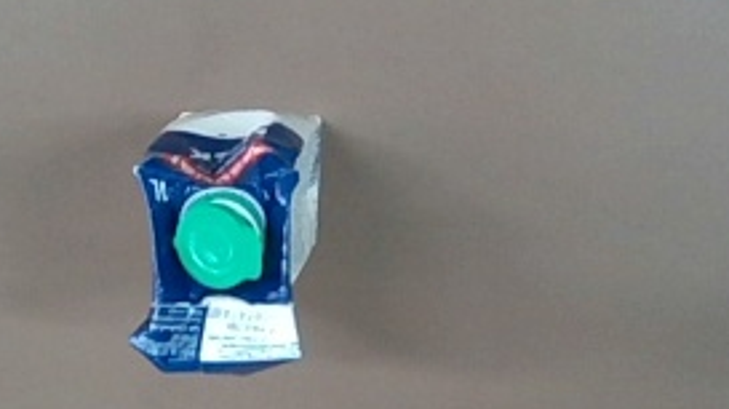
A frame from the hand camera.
The green cap seen at 220,236 measures three centimetres across.
